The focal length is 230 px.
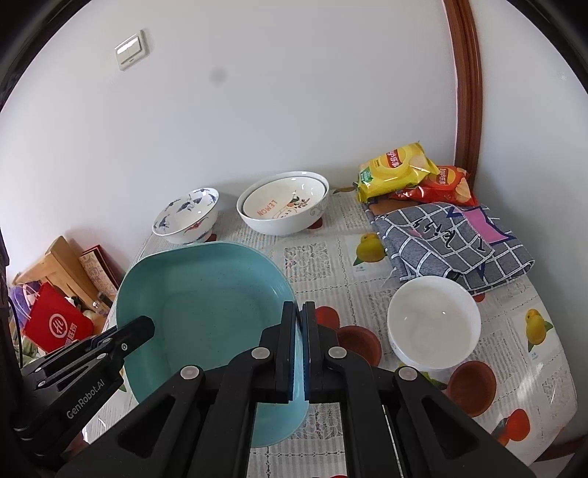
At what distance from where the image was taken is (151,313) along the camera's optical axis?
146 millimetres

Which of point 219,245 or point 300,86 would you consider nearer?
point 219,245

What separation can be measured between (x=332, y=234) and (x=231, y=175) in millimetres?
306

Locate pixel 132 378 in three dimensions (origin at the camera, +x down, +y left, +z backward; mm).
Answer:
(91, 119, -110)

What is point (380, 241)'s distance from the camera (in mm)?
390

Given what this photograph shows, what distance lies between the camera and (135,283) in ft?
0.45

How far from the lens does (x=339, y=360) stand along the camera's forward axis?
7.2 centimetres

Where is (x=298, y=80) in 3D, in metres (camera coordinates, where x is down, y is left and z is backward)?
(-0.379, 0.001, -0.400)

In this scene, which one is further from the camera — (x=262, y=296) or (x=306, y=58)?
(x=306, y=58)

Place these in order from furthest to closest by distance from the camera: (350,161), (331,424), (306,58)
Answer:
(350,161), (306,58), (331,424)

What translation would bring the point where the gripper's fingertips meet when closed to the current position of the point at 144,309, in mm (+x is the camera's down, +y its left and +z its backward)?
(9, 121, -14)

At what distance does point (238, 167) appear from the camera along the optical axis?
20.79 inches

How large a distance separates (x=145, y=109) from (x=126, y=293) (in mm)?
534

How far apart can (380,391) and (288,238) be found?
398mm

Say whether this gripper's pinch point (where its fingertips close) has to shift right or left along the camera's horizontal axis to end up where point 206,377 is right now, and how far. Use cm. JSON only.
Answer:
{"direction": "left", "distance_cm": 3.3}

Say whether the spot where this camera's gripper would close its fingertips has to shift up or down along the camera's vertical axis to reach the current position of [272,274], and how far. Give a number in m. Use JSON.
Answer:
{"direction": "up", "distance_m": 0.022}

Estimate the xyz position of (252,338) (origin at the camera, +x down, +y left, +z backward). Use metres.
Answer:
(0.060, 0.032, -0.145)

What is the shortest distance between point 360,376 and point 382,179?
0.44 m

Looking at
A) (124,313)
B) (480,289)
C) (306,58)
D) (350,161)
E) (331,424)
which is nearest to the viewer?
(124,313)

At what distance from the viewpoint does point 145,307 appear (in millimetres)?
144

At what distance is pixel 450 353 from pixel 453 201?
1.033 feet

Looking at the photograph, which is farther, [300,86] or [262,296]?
[300,86]

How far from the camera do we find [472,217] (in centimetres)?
32.9

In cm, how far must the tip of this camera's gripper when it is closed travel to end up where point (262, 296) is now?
3.3

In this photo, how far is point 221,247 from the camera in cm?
14.6

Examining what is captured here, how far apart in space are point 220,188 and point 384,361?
53.9 cm

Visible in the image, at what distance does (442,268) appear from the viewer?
0.25 m
